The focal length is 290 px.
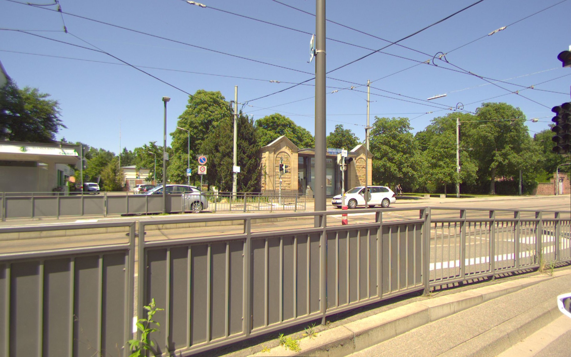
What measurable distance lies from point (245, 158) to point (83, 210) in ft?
45.2

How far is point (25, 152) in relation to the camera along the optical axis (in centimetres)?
1832

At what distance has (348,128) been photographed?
135 ft

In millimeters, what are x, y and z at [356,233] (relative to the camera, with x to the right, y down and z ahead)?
(2098, 1531, 8913)

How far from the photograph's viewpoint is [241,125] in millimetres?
24123

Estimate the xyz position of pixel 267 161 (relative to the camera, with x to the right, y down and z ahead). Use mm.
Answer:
(-1630, -1531, 23880)

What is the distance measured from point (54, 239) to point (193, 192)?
5.56 metres

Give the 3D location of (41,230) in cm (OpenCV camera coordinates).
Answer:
(-679, 133, 809)

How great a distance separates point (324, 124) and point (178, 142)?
3782 cm

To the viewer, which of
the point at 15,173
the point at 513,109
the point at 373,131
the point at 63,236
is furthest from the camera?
the point at 513,109

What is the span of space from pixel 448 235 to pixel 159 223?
8950 mm

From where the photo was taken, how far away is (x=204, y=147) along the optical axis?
23.8 metres

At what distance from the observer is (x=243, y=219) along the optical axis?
1129cm

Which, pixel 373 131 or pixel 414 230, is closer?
pixel 414 230

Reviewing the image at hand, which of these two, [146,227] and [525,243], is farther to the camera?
[146,227]

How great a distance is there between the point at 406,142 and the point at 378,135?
3.24 metres

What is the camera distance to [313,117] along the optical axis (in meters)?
2.70

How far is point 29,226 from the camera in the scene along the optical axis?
7.93 m

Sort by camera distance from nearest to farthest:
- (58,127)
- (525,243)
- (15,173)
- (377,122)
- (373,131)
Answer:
1. (525,243)
2. (15,173)
3. (58,127)
4. (377,122)
5. (373,131)

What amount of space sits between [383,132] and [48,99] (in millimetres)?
32796

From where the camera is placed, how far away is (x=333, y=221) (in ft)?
38.3

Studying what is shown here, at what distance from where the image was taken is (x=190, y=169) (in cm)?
3614

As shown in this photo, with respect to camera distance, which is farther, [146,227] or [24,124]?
[24,124]
